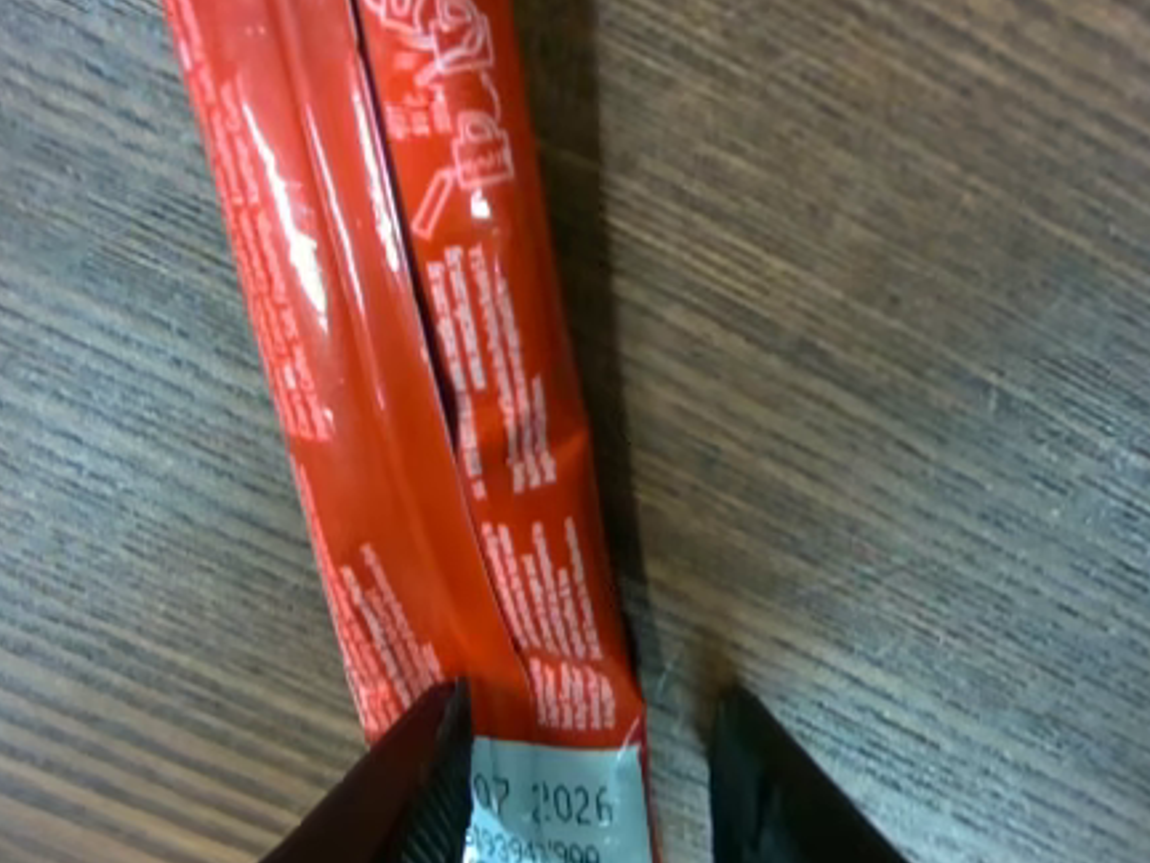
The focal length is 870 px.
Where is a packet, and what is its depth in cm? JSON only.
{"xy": [342, 25], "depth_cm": 7.0}
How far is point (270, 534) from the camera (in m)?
0.094
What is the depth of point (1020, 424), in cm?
8.3
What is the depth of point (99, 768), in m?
0.106
